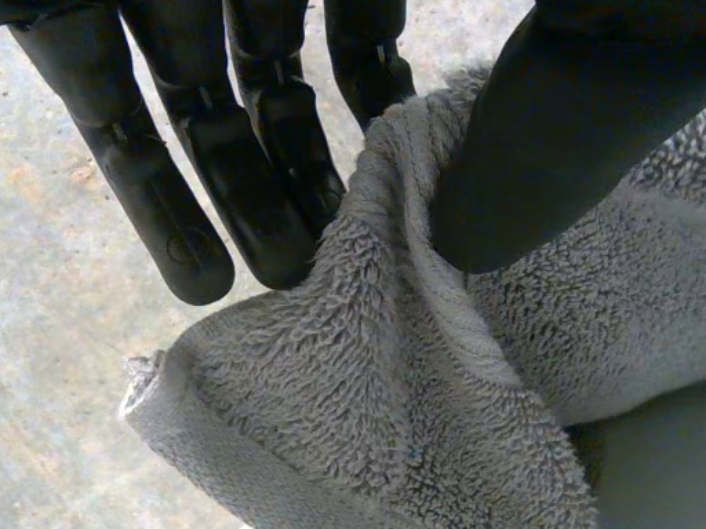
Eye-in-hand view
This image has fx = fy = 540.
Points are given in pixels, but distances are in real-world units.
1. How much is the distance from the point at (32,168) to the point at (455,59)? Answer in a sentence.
As the crow flies, the point at (32,168) to the point at (455,59) is 51 cm.
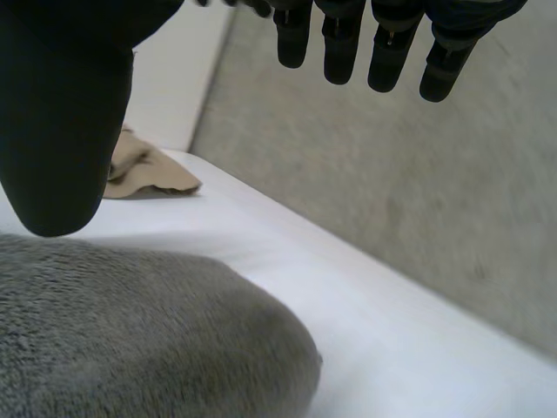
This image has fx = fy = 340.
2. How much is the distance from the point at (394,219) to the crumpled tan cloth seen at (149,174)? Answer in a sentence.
As the crow flies, the point at (394,219) to the crumpled tan cloth seen at (149,174) is 46 cm.
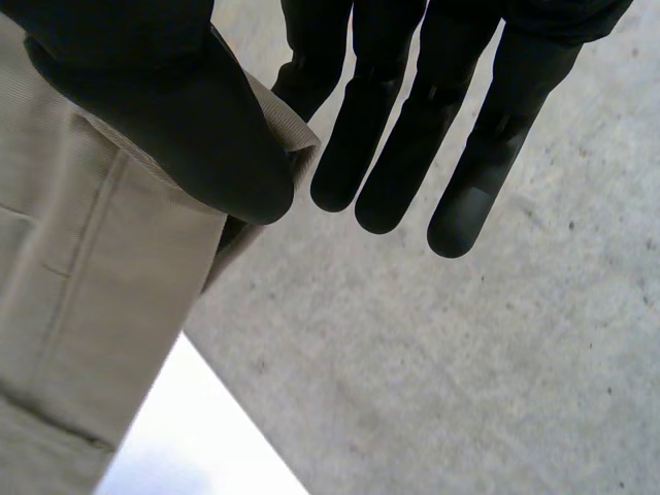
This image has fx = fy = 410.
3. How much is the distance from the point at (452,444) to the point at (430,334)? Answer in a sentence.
As the crow flies, the point at (452,444) to the point at (430,334) is 17 cm.
